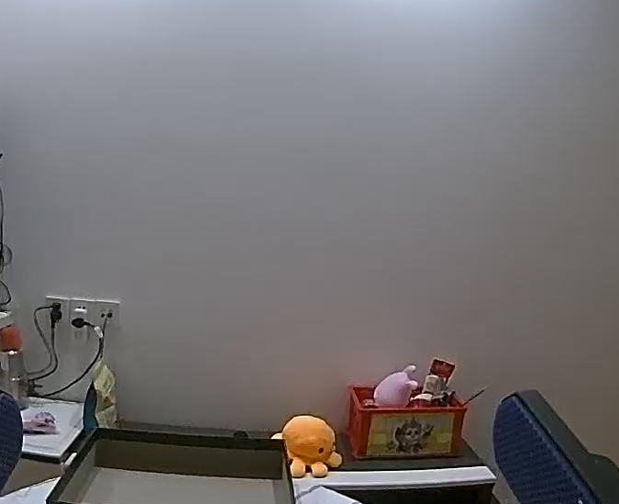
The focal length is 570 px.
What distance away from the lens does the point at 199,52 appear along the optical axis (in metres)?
1.653

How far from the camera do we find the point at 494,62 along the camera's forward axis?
1.744 meters

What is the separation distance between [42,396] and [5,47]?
1.165m

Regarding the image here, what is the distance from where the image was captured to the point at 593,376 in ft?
6.038

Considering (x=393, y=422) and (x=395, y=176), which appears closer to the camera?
(x=393, y=422)

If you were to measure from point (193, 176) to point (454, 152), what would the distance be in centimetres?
81.8

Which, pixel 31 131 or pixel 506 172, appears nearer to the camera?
pixel 31 131

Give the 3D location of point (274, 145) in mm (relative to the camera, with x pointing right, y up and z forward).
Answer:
(-103, 321, 1691)

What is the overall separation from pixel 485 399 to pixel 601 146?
964mm

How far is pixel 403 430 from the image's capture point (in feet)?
5.109

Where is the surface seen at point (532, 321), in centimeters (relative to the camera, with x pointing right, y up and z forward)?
(75.5, -23.6, 180.3)

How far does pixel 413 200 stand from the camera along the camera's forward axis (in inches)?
68.54

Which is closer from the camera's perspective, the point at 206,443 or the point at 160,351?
the point at 206,443

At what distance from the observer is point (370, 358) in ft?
5.757

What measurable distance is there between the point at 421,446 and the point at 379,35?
125.9cm

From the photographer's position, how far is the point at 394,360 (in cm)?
176.3

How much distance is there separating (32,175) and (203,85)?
61.3 cm

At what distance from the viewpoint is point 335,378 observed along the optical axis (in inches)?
68.79

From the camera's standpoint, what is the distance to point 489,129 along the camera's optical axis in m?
1.754

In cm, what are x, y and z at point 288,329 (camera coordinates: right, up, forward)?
(-6.3, -23.6, 172.5)

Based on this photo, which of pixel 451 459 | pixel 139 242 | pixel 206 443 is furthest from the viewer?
pixel 139 242

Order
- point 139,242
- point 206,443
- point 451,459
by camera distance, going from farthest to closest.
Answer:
point 139,242 > point 451,459 > point 206,443

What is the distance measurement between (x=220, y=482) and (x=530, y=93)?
1.590 meters
